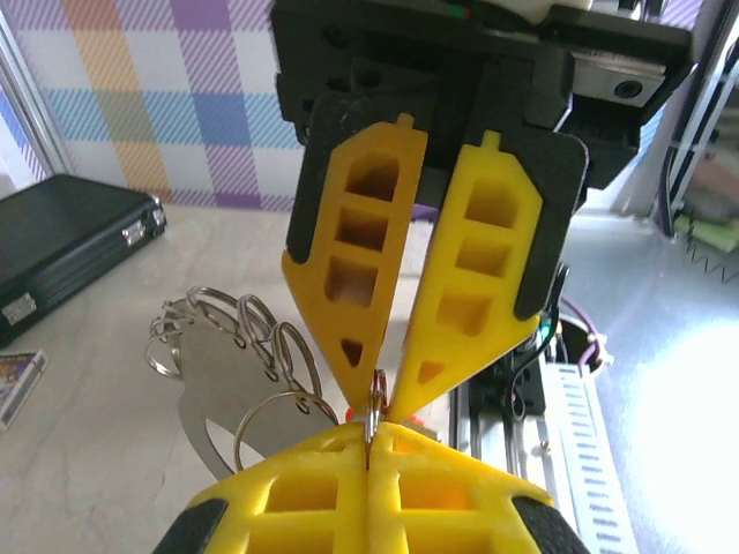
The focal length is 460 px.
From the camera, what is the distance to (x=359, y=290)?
0.332 feet

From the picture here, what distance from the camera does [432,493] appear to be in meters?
0.074

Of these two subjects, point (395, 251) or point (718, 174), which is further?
point (718, 174)

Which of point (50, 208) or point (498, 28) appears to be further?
point (50, 208)

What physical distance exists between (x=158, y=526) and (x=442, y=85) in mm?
386

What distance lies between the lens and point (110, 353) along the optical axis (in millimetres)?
496

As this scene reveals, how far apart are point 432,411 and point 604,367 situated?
0.190 metres

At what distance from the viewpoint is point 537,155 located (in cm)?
9.3

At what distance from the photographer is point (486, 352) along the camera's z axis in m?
0.093

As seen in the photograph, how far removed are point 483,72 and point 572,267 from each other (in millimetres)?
568

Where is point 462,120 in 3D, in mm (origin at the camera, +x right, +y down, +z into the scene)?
(22, -35, 101)

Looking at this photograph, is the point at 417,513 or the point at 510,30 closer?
the point at 417,513

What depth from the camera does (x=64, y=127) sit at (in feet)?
2.649

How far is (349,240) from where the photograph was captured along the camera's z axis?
0.102 m

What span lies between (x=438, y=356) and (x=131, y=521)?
1.218ft

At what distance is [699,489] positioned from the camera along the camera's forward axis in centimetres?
36.5

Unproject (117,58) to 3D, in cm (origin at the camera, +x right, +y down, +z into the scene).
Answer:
(-39.1, -35.1, 71.4)

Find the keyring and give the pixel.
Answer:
(219,387)
